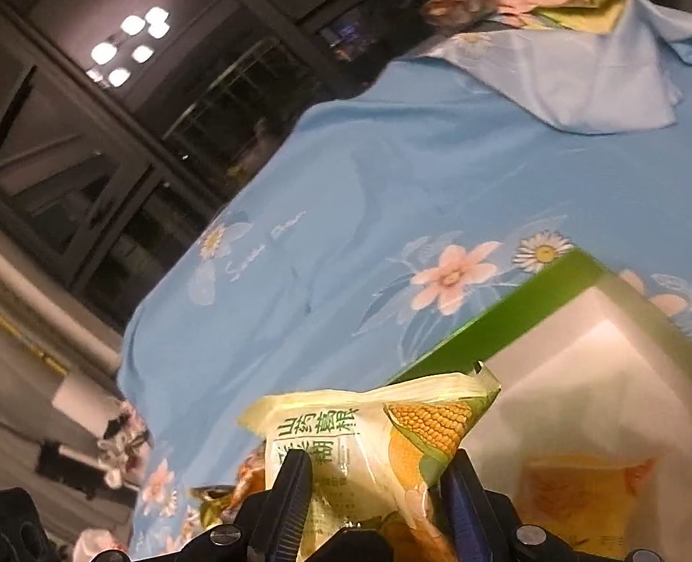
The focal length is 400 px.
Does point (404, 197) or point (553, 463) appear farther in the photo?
point (404, 197)

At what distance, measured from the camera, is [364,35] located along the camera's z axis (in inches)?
44.68

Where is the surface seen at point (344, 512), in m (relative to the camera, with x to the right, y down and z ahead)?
(-0.001, 0.069, 0.106)

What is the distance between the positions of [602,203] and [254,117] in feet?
3.828

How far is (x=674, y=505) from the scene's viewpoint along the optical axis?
0.128 m

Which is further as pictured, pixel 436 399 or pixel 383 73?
pixel 383 73

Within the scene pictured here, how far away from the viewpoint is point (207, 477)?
491 mm

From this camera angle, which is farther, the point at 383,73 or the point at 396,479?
the point at 383,73

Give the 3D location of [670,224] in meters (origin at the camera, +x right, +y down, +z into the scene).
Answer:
(0.274, -0.065, 0.262)

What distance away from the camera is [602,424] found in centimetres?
19.4

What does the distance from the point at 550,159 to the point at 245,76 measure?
3.508 ft

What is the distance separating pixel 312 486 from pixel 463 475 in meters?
0.047

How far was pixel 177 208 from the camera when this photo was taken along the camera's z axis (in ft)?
4.321

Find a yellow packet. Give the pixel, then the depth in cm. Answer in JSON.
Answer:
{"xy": [579, 496], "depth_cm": 13.7}

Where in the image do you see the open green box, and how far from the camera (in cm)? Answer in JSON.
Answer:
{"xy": [507, 315], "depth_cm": 24.1}

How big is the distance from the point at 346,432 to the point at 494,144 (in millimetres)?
544

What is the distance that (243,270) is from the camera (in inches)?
27.07

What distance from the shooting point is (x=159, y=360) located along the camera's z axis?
0.757 meters

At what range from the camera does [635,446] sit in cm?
16.9
